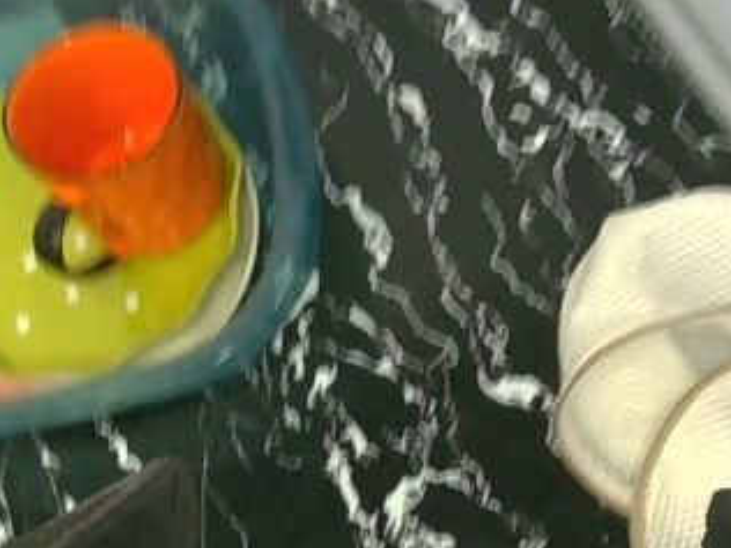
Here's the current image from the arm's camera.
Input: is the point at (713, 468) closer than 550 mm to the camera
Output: yes
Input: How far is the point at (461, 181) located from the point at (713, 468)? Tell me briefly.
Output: About 217 mm apart.
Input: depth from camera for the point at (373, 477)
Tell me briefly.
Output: Roughly 460 mm.
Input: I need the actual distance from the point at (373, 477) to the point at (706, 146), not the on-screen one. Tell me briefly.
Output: approx 264 mm
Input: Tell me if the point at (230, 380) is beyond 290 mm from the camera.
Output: yes
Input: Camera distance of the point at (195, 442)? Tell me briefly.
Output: About 485 mm from the camera.
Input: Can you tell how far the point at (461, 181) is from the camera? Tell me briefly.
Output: About 527 mm.
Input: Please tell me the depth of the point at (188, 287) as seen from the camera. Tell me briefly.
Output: 501 mm, roughly.
